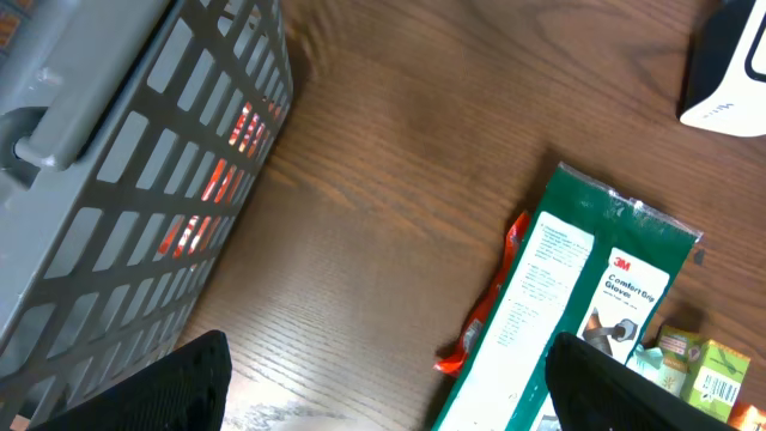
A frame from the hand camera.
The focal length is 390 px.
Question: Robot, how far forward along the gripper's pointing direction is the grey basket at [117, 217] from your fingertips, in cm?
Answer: The grey basket at [117, 217] is 6 cm ahead.

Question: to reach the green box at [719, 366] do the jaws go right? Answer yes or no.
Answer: yes

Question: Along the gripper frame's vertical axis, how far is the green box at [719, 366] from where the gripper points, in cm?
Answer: Shift 18 cm down.

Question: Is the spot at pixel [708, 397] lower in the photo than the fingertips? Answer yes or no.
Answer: Yes.

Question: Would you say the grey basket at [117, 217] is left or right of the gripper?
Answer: From what I can see, left.

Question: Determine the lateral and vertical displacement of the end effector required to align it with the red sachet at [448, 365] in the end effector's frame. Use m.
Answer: Go 0.06 m right and 0.21 m down.

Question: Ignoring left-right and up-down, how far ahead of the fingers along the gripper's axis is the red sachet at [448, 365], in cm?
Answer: 19 cm along the approach axis.

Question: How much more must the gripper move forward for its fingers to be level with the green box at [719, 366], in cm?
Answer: Roughly 16 cm.

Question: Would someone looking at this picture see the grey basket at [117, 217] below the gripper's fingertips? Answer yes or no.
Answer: No.

